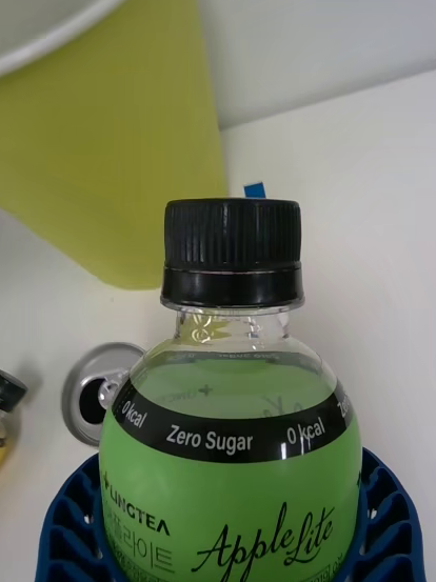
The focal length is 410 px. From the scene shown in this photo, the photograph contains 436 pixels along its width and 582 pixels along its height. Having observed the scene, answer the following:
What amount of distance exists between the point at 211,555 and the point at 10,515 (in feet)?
1.005

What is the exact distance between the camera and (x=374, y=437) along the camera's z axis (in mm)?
284

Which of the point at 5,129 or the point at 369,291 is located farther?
the point at 369,291

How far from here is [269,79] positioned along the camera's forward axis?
0.410m

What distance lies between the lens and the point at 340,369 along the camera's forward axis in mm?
310

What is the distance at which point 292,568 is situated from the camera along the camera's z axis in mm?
84

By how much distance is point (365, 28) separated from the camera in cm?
38.1

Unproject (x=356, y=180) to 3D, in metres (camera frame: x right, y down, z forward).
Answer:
(0.128, -0.102, 0.383)

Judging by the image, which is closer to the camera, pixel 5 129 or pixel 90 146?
pixel 5 129

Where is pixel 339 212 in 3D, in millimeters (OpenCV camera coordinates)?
(109, -71, 372)

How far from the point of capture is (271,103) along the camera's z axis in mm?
436

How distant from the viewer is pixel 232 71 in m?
0.396

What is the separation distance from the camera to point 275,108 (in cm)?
44.1

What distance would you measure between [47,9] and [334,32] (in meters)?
0.241

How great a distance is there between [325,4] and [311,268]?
0.226 meters

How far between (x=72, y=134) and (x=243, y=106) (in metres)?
0.275

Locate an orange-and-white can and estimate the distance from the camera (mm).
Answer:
[103,389], 201 mm

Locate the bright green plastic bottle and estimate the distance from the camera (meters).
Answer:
(232,477), 0.080 meters

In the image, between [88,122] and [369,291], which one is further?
[369,291]

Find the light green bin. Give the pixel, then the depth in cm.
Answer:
[105,151], 22.2 cm
